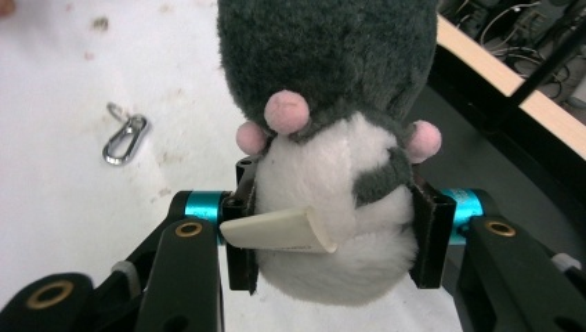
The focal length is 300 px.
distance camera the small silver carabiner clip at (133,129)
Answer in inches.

10.3 inches

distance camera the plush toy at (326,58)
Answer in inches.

2.8 inches

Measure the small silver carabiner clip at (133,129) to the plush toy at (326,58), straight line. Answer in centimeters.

24.0 centimeters

